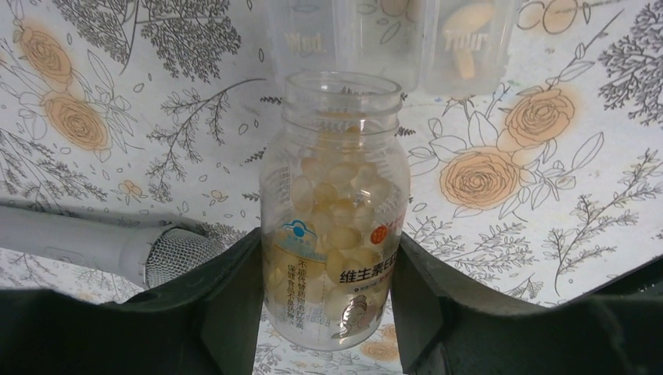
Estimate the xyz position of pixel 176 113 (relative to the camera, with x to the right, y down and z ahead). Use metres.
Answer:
(-0.087, -0.043, 0.185)

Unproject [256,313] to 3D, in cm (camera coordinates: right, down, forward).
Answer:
(-2.7, 4.3, 11.8)

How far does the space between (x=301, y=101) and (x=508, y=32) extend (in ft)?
0.32

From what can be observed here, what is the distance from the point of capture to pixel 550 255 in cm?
20.1

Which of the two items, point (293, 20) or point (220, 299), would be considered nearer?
point (220, 299)

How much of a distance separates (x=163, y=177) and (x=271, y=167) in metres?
0.15

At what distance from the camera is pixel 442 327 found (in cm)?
7.2

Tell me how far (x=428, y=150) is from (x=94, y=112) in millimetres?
192

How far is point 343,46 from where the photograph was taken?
0.14m

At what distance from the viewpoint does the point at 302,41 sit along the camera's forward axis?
14.7 centimetres

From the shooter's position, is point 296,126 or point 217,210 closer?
point 296,126

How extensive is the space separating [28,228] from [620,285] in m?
0.41

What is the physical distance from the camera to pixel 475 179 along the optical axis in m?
0.18

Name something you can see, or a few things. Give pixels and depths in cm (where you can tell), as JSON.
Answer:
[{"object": "small see-through jar", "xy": [336, 203]}, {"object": "colourless pill box", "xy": [391, 39], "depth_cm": 14.0}]

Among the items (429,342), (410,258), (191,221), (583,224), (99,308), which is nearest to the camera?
(99,308)

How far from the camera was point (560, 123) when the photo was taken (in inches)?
5.88

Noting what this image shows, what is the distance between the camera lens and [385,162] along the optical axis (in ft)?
0.32

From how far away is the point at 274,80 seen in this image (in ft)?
0.53
